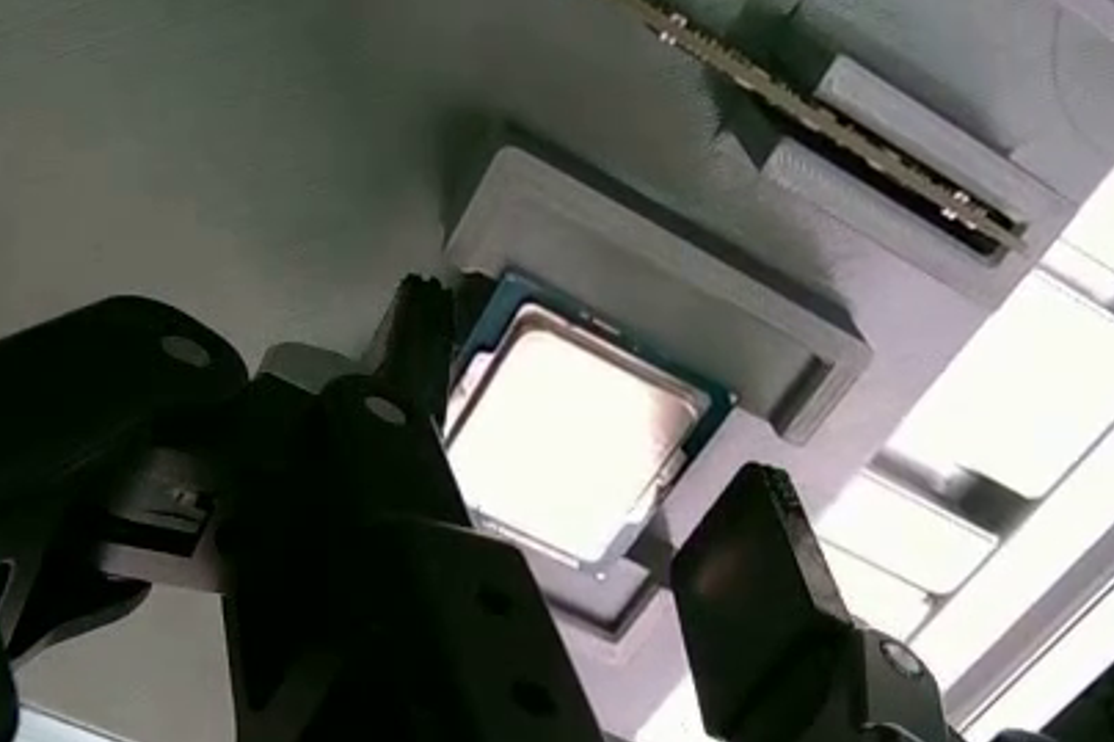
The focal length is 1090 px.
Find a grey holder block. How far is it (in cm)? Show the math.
Pixel: (544, 216)
Edge pixels: (473, 192), (847, 387)
Apparent span = √((847 - 473)² + (387 - 192)²) = 422 px
Actual span ≈ 5.7 cm
Distance = focal length × actual span / apparent span = 1090 × 5.7 / 422 = 14.7 cm
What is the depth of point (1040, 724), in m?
0.208
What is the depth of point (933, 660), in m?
0.201
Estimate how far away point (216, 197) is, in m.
0.150
